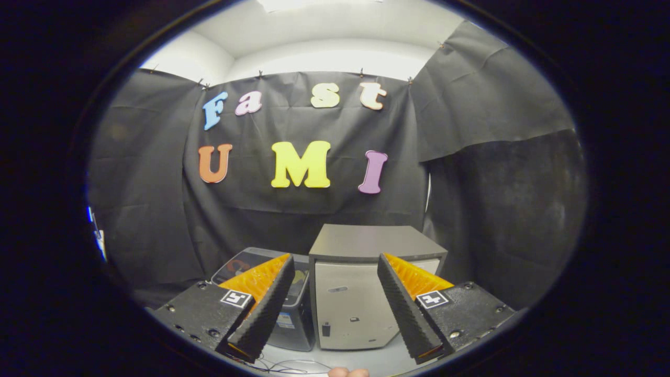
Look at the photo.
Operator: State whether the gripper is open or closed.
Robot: The gripper is open.
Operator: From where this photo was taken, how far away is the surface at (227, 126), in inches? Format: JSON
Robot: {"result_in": 37.8}
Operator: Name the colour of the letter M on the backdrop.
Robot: Yellow.
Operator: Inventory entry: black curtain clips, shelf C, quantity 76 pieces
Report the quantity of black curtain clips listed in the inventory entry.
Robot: The entry lists 76 pieces.
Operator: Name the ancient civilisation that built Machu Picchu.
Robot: The Inca.
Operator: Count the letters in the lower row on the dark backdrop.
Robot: There are three letters in the lower row.
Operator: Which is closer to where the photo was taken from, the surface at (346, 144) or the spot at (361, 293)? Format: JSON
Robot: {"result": "spot at (361, 293)"}
